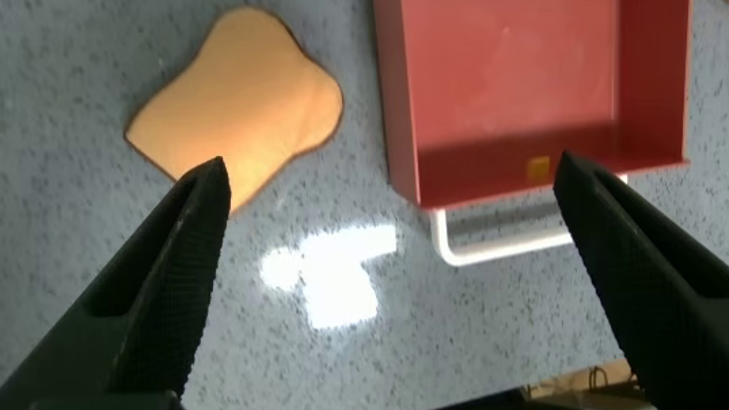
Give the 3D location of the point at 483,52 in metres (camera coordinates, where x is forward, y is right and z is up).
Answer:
(0.310, 0.085, 0.109)

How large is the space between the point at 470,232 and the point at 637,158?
133mm

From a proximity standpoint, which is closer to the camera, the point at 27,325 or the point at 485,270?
the point at 27,325

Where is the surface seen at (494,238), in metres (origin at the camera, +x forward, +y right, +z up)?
(0.346, 0.102, -0.026)

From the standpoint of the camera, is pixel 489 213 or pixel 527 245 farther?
pixel 489 213

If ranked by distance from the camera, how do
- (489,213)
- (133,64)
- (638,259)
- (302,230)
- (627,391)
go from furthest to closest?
(627,391)
(489,213)
(302,230)
(133,64)
(638,259)

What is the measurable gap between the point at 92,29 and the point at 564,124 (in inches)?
12.99

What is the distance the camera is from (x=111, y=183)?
274 mm

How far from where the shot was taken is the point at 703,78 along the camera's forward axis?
360 millimetres

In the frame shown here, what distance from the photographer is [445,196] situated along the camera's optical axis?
0.926 feet

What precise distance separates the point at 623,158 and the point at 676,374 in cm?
29.8

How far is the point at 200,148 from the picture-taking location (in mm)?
261

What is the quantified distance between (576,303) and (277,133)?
0.29 metres

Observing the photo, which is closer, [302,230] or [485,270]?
[302,230]

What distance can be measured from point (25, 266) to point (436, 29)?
12.14 inches

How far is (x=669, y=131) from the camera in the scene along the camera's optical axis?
0.30 m

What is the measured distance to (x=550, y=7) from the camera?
314mm

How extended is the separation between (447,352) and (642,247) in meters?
0.29

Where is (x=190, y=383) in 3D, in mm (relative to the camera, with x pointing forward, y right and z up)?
(312, -123, -126)

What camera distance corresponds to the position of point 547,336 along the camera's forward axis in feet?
1.23

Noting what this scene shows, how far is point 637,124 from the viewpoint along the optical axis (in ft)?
1.07

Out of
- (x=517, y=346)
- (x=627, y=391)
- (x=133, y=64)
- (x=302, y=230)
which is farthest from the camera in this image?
(x=627, y=391)

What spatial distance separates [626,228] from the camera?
89mm
